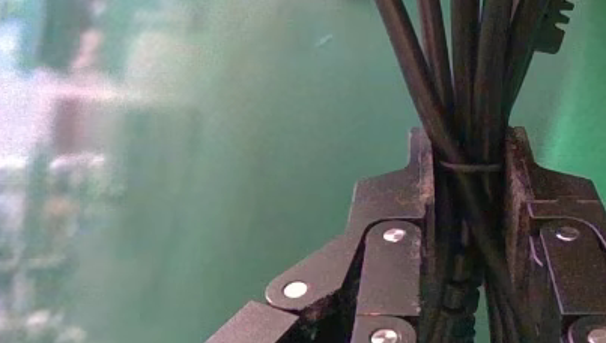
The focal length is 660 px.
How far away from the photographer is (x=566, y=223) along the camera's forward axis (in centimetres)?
11.6

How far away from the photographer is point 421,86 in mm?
141

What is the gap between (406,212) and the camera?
0.12 m

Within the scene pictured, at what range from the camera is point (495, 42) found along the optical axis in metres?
0.13

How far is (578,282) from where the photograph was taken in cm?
10.1

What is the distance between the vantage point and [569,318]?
9.3 cm
